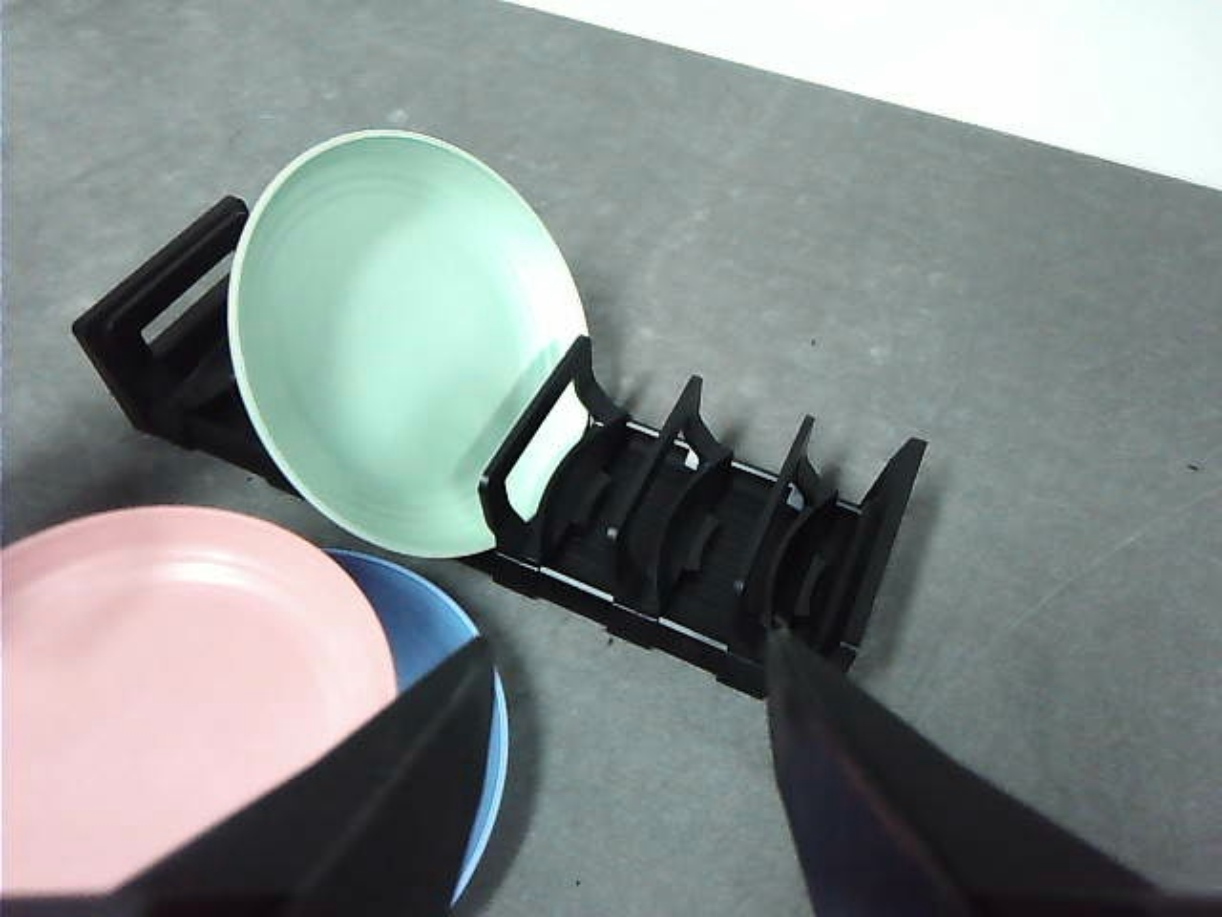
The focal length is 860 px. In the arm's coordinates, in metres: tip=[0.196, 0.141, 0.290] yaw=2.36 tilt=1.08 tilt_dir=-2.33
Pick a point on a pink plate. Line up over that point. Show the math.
Pink plate: pixel (193, 650)
Going straight down, the gripper lands: below the image
Gap right in the image ≈ -0.176 m
Gap up in the image ≈ 0.103 m
Image right, in the arm's axes = (cos(yaw), sin(yaw)) = (cos(2.36), sin(2.36)) = (-0.710, 0.704)
Image up, in the arm's axes = (-sin(yaw), cos(yaw)) = (-0.704, -0.710)
Move = gap right × image right + gap up × image up = -0.176 × (-0.710, 0.704) + 0.103 × (-0.704, -0.710) = (0.052, -0.197) m
Target = tip + move = (0.196, 0.141) + (0.052, -0.197) = (0.248, -0.056) m
Distance to move = √(0.052² + (-0.197)²) = 0.204 m
Lined up before the move (within 0.02 m)? 0.204 ≥ 0.02, so no
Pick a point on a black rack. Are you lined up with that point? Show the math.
Black rack: pixel (690, 549)
Going straight down, the gripper lands: below the image
Gap right in the image ≈ 0.021 m
Gap up in the image ≈ 0.189 m
Image right, in the arm's axes = (cos(yaw), sin(yaw)) = (cos(2.36), sin(2.36)) = (-0.710, 0.704)
Image up, in the arm's axes = (-sin(yaw), cos(yaw)) = (-0.704, -0.710)
Move = gap right × image right + gap up × image up = 0.021 × (-0.710, 0.704) + 0.189 × (-0.704, -0.710) = (-0.148, -0.119) m
Target = tip + move = (0.196, 0.141) + (-0.148, -0.119) = (0.048, 0.022) m
Distance to move = √((-0.148)² + (-0.119)²) = 0.190 m
Lined up (within 0.02 m)? 0.190 ≥ 0.02, so no
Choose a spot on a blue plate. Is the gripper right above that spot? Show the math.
Blue plate: pixel (426, 625)
Going straight down, the gripper lands: below the image
Gap right in the image ≈ -0.103 m
Gap up in the image ≈ 0.144 m
Image right, in the arm's axes = (cos(yaw), sin(yaw)) = (cos(2.36), sin(2.36)) = (-0.710, 0.704)
Image up, in the arm's axes = (-sin(yaw), cos(yaw)) = (-0.704, -0.710)
Move = gap right × image right + gap up × image up = -0.103 × (-0.710, 0.704) + 0.144 × (-0.704, -0.710) = (-0.028, -0.175) m
Target = tip + move = (0.196, 0.141) + (-0.028, -0.175) = (0.168, -0.034) m
Distance to move = √((-0.028)² + (-0.175)²) = 0.177 m
Lined up (within 0.02 m)? 0.177 ≥ 0.02, so no
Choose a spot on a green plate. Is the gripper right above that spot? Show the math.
Green plate: pixel (405, 306)
Going straight down, the gripper lands: below the image
Gap right in the image ≈ -0.117 m
Gap up in the image ≈ 0.274 m
Image right, in the arm's axes = (cos(yaw), sin(yaw)) = (cos(2.36), sin(2.36)) = (-0.710, 0.704)
Image up, in the arm's axes = (-sin(yaw), cos(yaw)) = (-0.704, -0.710)
Move = gap right × image right + gap up × image up = -0.117 × (-0.710, 0.704) + 0.274 × (-0.704, -0.710) = (-0.110, -0.277) m
Target = tip + move = (0.196, 0.141) + (-0.110, -0.277) = (0.086, -0.136) m
Distance to move = √((-0.110)² + (-0.277)²) = 0.298 m
Lined up (within 0.02 m)? 0.298 ≥ 0.02, so no
